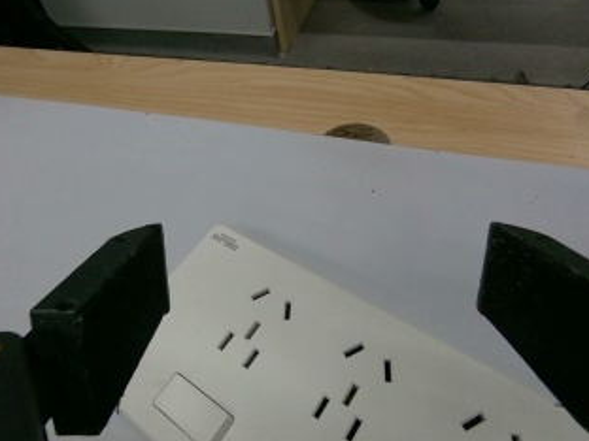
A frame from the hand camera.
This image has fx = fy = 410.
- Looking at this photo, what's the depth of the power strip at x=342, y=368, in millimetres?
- About 147 mm.
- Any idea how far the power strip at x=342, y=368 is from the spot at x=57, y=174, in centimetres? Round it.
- About 23 cm.
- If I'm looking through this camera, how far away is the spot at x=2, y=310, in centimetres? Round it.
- About 21 cm.
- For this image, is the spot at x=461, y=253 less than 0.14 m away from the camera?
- No.
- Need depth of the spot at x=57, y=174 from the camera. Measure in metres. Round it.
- About 0.27 m.
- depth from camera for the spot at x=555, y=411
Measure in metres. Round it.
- About 0.13 m.
